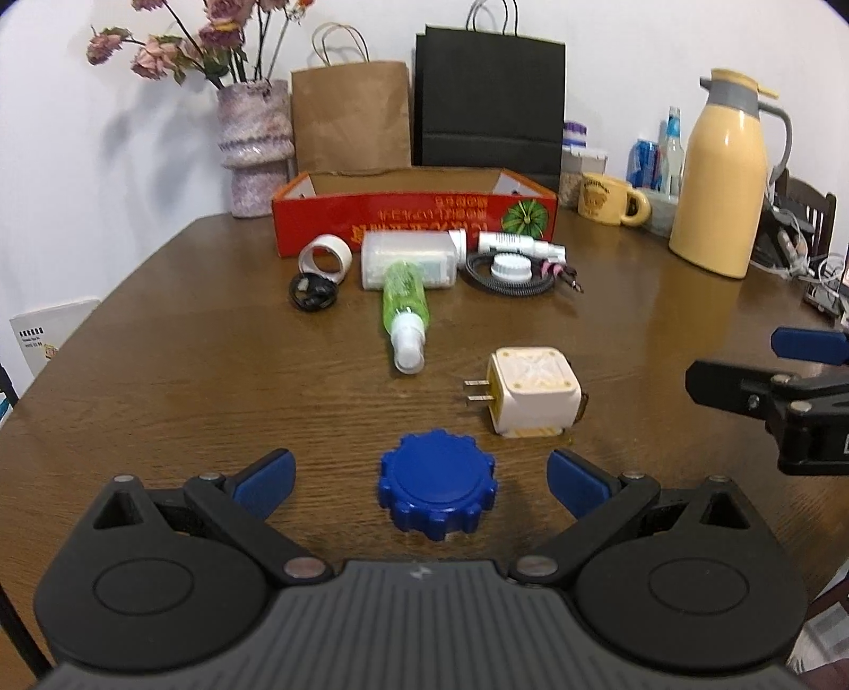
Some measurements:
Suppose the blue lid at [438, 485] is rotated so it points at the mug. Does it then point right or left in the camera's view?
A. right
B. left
A. right

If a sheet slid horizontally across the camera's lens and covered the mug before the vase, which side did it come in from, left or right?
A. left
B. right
B. right

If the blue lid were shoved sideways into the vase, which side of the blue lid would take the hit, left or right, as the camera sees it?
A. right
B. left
B. left

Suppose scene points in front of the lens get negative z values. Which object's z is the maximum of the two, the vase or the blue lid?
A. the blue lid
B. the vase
A. the blue lid

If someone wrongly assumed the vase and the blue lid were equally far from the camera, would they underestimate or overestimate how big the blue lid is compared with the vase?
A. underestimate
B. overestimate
B. overestimate

